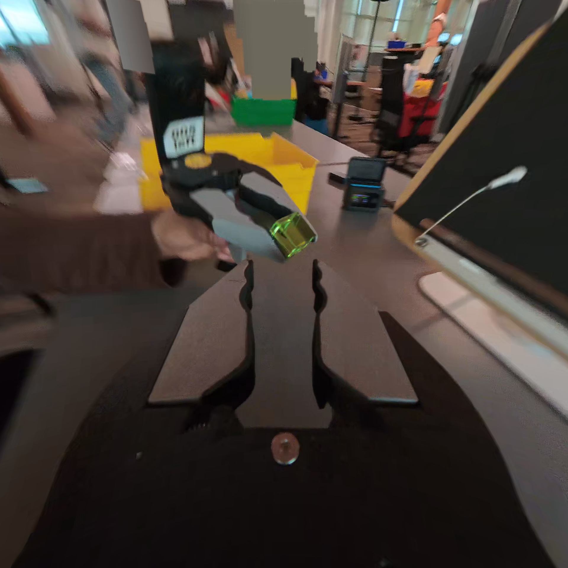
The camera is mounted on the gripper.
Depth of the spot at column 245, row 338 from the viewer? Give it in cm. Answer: The spot at column 245, row 338 sits about 8.0cm away.
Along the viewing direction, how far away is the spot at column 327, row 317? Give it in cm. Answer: The camera is 9.1cm from the spot at column 327, row 317.
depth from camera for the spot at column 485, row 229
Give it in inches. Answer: Around 8.7in.
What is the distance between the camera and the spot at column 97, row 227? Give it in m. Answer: 0.277m, roughly.
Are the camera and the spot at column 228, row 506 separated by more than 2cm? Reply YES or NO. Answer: YES.
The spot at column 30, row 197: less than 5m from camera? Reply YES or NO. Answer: YES.
